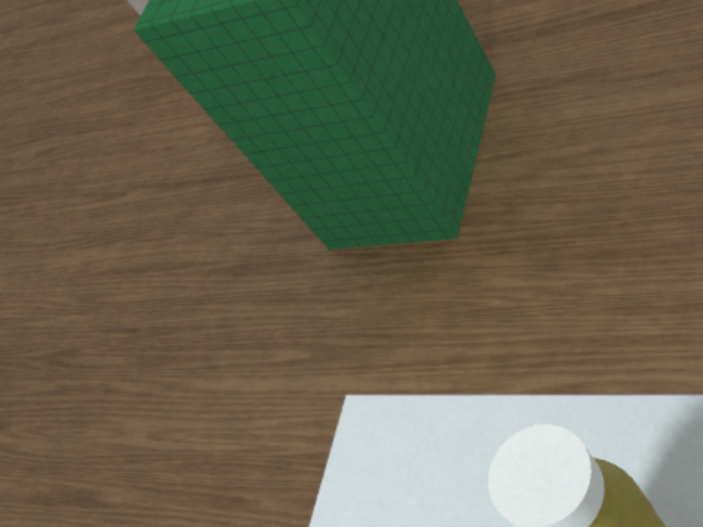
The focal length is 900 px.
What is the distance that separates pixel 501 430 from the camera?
40.4cm

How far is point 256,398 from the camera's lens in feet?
5.484

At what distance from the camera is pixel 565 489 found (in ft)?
0.781

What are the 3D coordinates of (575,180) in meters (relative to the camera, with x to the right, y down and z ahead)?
(0.402, -0.149, 1.587)

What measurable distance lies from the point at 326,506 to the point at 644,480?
0.151m

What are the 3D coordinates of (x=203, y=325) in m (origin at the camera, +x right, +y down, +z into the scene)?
(-0.297, 0.126, 1.859)

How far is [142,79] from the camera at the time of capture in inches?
101.16

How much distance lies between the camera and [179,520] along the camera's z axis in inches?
62.91

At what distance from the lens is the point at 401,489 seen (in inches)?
16.27

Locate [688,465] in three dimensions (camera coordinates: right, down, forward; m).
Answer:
(0.136, 0.082, 0.352)

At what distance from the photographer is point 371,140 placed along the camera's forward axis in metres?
1.468

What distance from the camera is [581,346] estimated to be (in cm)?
138.9

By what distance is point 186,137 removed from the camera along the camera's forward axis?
2289 millimetres
